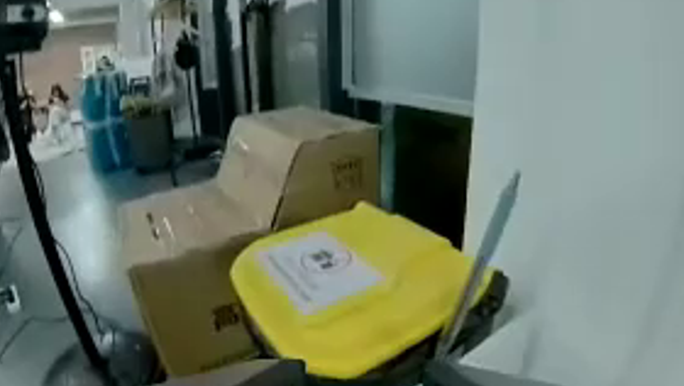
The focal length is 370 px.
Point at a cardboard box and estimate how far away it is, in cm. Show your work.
Location: (294, 164)
Edge pixels: (142, 318), (377, 135)
Size in pixels = sqrt((377 - 142)^2 + (318 - 135)^2) = 298 px
Actual size ≈ 76.5 cm
Depth = focal length * actual size / size in pixels = 370 * 76.5 / 298 = 95.0 cm
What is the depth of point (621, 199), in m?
0.435
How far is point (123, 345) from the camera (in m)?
1.021
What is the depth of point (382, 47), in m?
1.249
